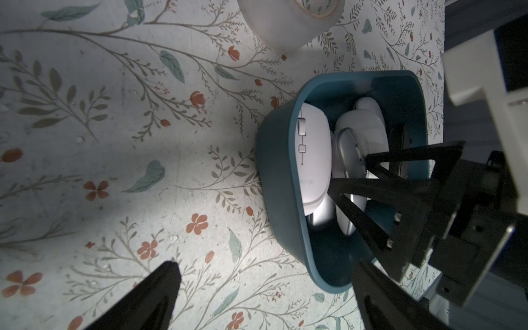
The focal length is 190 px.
**The tape roll seen at x=285, y=23 within 7 centimetres of the fingers' ends?**
no

**Relative to my gripper, is the white mouse seen at x=312, y=129 on the left or the right?**
right

**The white mouse seen at x=312, y=129 — how far ahead of the fingertips along the approach axis (centimeters)?**
approximately 9.5 centimetres

